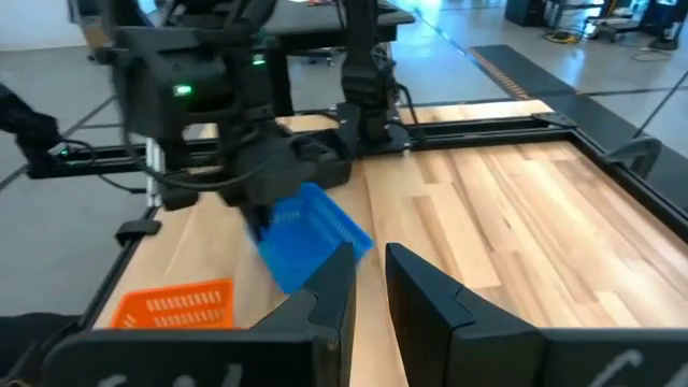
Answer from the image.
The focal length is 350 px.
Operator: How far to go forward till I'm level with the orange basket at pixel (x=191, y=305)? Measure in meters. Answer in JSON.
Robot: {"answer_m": 0.208}
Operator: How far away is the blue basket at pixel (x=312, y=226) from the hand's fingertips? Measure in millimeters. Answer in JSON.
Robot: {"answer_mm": 370}
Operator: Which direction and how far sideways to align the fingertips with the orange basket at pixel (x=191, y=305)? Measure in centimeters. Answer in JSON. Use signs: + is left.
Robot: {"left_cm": 17.0}
